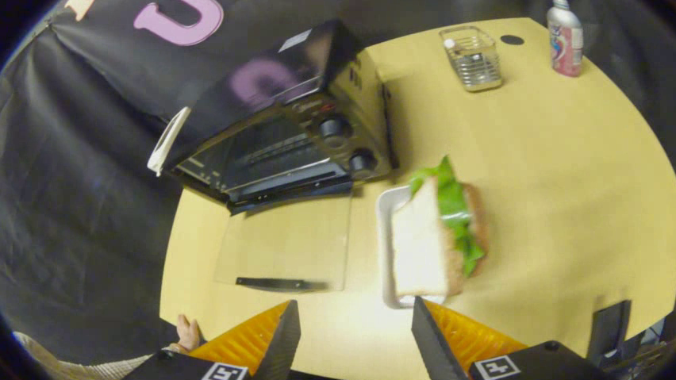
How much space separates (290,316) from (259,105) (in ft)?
0.780

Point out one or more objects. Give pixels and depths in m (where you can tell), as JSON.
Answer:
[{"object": "wooden table", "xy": [555, 171], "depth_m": 0.257}, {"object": "bottle", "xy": [565, 36]}, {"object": "wire basket", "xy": [472, 58]}, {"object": "sandwich", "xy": [440, 227], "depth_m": 0.230}, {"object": "toaster oven", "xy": [286, 124]}]

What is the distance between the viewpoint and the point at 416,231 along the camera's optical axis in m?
0.260

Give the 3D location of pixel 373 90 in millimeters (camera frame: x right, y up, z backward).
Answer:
(47, 160, -335)

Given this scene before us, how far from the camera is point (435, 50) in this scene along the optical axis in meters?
0.478

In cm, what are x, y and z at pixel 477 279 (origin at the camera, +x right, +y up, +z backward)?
(16.2, -11.8, -25.5)

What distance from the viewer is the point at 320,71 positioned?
23.4 centimetres

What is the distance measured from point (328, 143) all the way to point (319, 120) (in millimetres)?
32

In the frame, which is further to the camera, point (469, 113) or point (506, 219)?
point (469, 113)

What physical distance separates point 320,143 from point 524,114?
0.313 meters

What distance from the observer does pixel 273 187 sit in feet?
1.400

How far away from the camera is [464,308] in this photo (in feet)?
0.805

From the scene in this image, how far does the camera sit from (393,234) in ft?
0.980

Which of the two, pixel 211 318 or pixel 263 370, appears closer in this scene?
pixel 263 370

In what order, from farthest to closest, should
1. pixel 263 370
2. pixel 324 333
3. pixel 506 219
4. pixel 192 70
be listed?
pixel 192 70, pixel 324 333, pixel 506 219, pixel 263 370

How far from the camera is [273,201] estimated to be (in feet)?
1.409

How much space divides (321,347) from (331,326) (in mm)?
42

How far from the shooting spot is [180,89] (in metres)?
0.764
